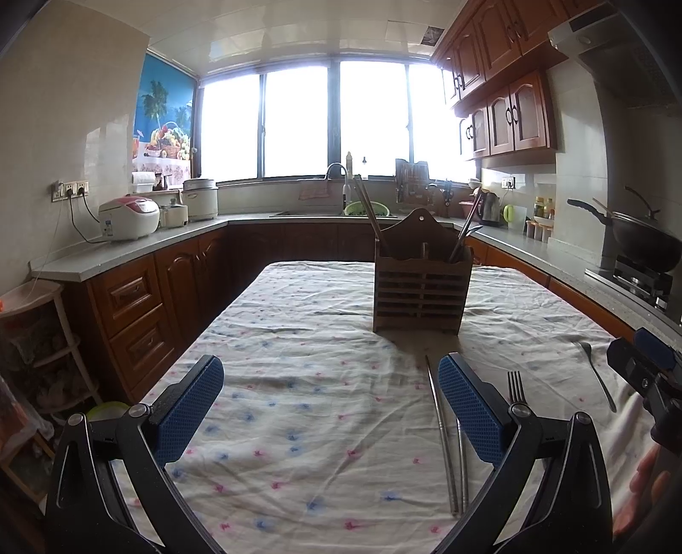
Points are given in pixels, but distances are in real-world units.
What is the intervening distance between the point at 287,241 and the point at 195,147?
5.106 feet

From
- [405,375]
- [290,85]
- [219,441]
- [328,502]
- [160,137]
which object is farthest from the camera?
[290,85]

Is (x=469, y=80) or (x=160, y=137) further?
(x=160, y=137)

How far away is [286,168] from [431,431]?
92.17 inches

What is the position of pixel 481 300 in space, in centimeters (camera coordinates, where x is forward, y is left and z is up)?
(49.7, -32.8, -4.4)

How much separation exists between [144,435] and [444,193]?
80.00 inches

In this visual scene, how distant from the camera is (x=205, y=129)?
209.6 cm

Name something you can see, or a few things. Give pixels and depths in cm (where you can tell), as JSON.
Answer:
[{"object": "plastic rack", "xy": [39, 341]}, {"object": "wrinkled floral cloth", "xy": [299, 341], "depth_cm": 36.9}, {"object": "fork", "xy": [516, 386], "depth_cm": 23.6}, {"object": "wok", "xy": [640, 239]}, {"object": "sink", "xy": [341, 211]}, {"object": "wooden utensil holder", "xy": [422, 286], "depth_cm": 36.4}]

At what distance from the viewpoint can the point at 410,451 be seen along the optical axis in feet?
0.617

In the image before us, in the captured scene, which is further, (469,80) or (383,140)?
(383,140)

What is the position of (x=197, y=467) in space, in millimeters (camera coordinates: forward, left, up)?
(161, 111, -160)

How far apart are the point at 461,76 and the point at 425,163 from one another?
789 millimetres

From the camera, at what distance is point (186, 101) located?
1.784 metres

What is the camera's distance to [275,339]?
0.373m

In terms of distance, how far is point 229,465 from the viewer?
0.557 ft

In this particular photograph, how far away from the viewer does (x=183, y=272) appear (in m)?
1.173

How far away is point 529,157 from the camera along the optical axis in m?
1.060

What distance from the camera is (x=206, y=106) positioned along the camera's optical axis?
201.5cm
